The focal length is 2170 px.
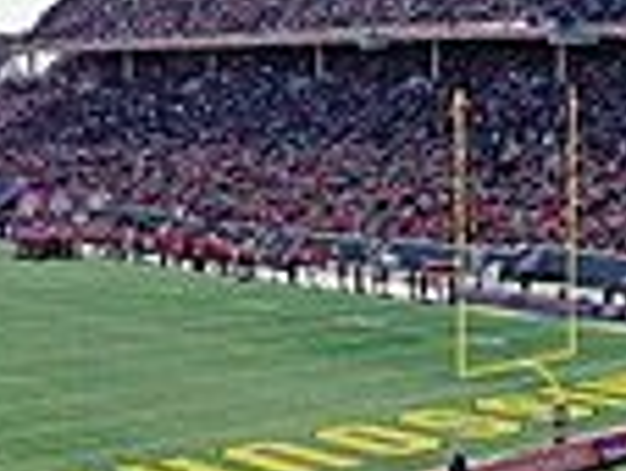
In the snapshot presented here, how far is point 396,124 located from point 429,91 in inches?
113

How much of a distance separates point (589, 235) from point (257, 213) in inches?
442

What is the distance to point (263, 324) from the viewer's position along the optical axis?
42.7 meters

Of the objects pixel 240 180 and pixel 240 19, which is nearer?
pixel 240 180

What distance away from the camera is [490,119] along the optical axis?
64.7 meters

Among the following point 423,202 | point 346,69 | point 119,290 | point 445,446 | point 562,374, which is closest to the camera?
point 445,446

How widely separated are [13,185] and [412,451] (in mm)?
41662

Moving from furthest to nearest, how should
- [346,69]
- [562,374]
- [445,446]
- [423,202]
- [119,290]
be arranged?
[346,69] > [423,202] > [119,290] > [562,374] > [445,446]

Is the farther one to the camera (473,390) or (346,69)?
(346,69)

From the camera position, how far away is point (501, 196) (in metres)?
57.1

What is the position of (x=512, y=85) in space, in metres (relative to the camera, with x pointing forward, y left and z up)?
(67.37, -6.06, 4.61)

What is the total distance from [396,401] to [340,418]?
1783 mm

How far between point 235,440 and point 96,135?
144ft

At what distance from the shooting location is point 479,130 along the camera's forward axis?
63.9 meters

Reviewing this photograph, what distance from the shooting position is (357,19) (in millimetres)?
73365

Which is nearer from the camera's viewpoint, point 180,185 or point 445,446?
point 445,446

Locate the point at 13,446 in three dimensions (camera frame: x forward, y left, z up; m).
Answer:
(30.11, 4.17, -2.93)

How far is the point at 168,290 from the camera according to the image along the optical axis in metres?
48.2

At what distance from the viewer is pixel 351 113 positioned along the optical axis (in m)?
68.3

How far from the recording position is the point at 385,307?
4562 centimetres

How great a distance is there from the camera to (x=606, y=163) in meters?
58.4

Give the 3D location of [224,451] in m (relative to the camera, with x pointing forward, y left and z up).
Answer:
(29.77, 1.23, -2.94)

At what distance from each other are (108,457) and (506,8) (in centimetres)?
4298
